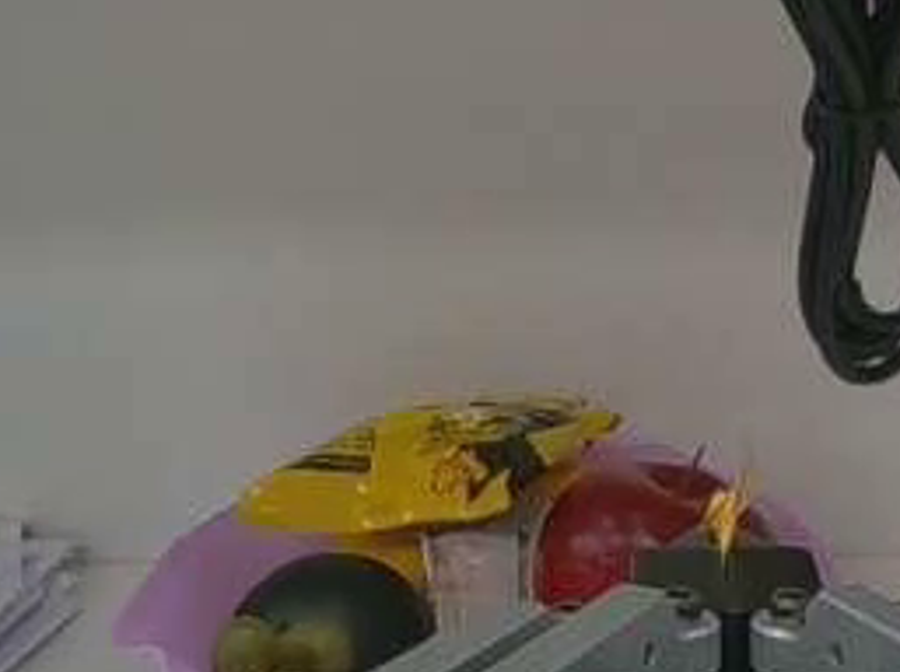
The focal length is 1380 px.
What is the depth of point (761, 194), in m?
0.52
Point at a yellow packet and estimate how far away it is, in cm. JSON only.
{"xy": [442, 463], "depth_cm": 43.3}
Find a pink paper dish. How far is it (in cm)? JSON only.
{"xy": [211, 568], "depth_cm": 43.6}
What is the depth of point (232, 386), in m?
0.54
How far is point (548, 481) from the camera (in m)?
0.44
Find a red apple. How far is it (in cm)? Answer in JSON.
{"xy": [621, 509], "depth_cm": 41.9}
